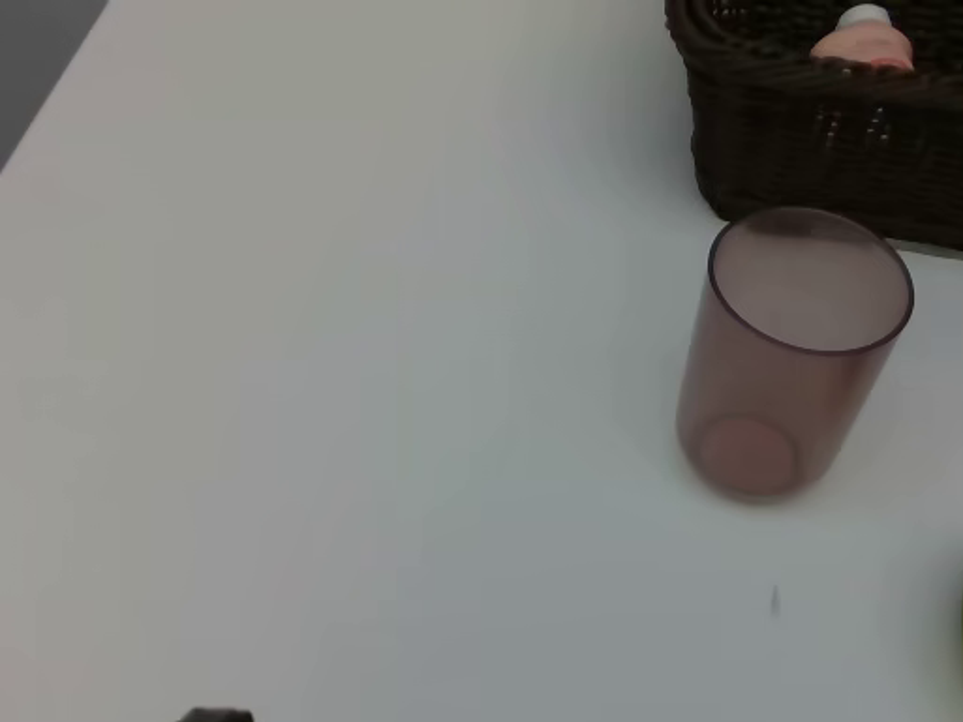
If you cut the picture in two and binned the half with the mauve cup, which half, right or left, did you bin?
right
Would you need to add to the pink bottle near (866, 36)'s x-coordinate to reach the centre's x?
no
